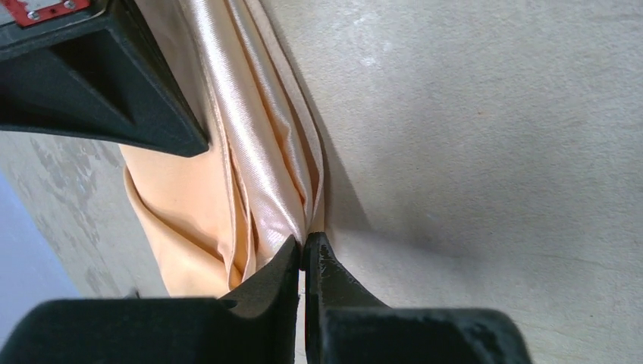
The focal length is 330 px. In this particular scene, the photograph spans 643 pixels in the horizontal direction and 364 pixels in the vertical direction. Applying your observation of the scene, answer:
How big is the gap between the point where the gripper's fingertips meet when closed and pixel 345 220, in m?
0.019

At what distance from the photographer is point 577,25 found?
8.5 cm

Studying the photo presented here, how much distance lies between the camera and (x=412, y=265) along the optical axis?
0.467 ft

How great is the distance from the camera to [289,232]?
15.5 cm

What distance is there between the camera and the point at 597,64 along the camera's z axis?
0.086 meters

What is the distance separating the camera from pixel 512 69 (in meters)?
0.096

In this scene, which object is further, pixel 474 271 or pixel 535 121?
pixel 474 271

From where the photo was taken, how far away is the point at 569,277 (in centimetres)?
11.0

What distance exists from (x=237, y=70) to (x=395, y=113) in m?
0.069

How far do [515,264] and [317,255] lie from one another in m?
0.073

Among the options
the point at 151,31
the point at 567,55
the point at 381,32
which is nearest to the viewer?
the point at 567,55

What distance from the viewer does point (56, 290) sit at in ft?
1.574

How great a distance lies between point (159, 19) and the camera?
5.70 inches

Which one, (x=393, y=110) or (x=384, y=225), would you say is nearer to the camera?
(x=393, y=110)

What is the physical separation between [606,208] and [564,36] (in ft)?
0.172

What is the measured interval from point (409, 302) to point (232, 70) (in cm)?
13.0

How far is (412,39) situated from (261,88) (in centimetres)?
6.6

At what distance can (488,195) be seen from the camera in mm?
114

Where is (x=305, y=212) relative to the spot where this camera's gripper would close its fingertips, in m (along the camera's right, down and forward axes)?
(-0.002, -0.012, 0.001)

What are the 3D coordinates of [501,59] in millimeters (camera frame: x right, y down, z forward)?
(53, -38, 97)

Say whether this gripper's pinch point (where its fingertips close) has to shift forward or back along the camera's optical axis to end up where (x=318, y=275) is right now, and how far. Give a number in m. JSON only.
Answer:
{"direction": "back", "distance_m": 0.052}

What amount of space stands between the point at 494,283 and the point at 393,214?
4.7cm

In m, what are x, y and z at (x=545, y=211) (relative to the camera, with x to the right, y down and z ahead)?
(0.072, 0.009, 0.106)

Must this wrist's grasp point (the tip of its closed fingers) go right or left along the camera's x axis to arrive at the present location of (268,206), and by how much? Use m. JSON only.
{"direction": "left", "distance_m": 0.019}

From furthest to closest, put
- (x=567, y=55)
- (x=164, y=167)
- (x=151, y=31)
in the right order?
1. (x=164, y=167)
2. (x=151, y=31)
3. (x=567, y=55)

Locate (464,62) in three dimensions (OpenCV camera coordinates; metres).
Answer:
(0.044, -0.039, 0.102)

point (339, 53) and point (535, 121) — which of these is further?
point (339, 53)
